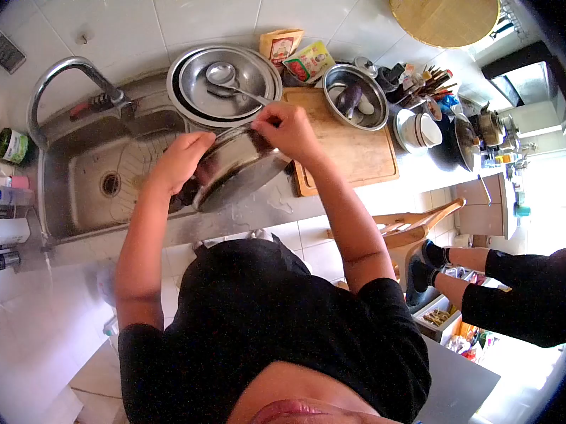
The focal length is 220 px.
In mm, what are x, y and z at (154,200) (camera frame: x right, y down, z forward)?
(-179, -17, 263)

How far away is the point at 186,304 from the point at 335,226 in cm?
35.7

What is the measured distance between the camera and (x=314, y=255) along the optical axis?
1517mm

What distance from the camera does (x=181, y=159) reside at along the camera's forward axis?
268 mm

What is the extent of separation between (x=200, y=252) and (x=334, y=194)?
325 millimetres

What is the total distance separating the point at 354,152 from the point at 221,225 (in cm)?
45.8

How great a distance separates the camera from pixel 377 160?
0.658 metres

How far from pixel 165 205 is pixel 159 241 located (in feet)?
0.194

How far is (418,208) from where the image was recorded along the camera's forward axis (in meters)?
1.861

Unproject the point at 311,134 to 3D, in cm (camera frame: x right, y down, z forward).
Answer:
(4.3, -11.3, 30.4)

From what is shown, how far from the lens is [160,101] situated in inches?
20.28

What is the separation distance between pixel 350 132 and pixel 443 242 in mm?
2189

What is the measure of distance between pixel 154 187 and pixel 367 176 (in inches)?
23.34

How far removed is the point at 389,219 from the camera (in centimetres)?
141.2

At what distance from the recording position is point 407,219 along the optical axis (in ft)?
4.150

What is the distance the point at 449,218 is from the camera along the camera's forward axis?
188.4 cm

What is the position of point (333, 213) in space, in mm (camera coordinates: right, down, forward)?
(84, 2, 354)

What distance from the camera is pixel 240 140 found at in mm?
325
